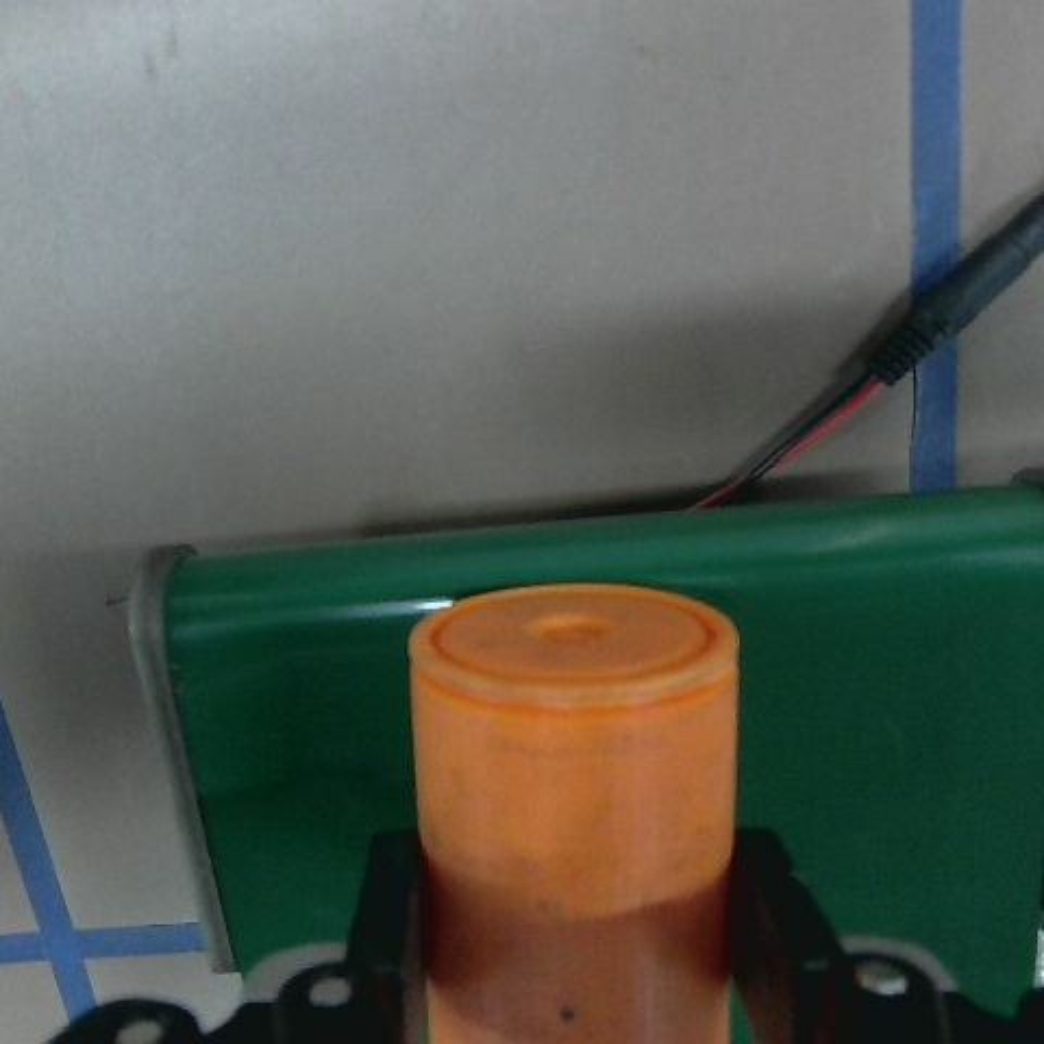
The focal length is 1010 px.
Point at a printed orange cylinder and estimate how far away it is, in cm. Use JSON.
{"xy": [577, 705], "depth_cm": 12.5}
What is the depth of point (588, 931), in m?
0.131
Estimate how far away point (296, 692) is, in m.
0.176
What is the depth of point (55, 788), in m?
0.270
